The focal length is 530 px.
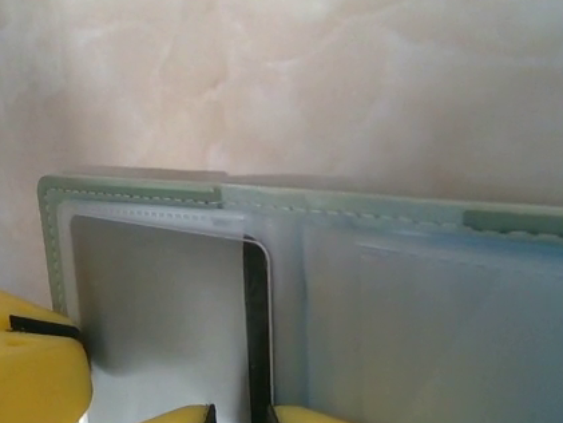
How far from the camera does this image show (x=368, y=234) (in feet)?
0.27

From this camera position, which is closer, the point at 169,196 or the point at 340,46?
the point at 340,46

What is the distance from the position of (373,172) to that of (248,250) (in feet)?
0.09

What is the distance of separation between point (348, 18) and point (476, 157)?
0.03 meters

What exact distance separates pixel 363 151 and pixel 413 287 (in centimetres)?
2.1

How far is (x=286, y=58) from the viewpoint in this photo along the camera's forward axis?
8.4 cm

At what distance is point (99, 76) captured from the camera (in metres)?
0.11

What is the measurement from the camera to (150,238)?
0.11 metres

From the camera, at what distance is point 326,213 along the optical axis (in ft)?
0.28

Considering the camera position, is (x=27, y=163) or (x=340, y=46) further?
(x=27, y=163)

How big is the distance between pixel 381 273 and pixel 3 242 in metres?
0.12

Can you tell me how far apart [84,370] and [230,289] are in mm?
41

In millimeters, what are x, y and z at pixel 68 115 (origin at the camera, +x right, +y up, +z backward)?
(-49, 22, -119)

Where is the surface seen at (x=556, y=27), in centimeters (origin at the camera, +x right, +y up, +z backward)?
(3.2, 2.1, -6.4)

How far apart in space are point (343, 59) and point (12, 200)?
0.349 ft

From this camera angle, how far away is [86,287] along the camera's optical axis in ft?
0.42

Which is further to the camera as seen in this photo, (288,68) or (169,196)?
(169,196)

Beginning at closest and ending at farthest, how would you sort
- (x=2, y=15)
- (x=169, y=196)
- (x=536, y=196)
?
(x=536, y=196) < (x=169, y=196) < (x=2, y=15)

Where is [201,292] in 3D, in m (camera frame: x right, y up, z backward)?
(-0.016, -0.016, -0.105)

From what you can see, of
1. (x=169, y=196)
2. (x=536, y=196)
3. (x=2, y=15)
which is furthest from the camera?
(x=2, y=15)

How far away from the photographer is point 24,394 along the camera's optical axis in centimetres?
9.5

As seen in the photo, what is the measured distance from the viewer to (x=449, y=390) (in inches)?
3.09

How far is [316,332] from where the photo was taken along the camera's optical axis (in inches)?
3.60
